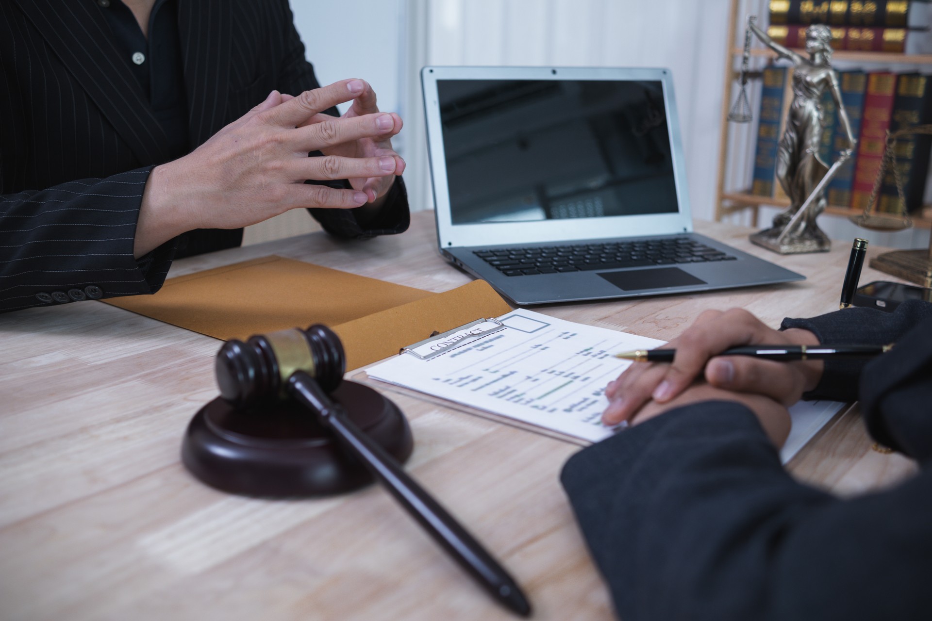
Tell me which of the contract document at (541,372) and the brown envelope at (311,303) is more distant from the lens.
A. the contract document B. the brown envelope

B

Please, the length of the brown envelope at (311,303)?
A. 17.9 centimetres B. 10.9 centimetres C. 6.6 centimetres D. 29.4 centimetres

D

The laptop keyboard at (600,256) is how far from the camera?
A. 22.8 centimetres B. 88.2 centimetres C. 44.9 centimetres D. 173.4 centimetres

B

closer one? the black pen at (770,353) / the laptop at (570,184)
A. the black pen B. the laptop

A

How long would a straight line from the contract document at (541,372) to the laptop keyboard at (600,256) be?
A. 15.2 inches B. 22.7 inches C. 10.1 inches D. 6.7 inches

C

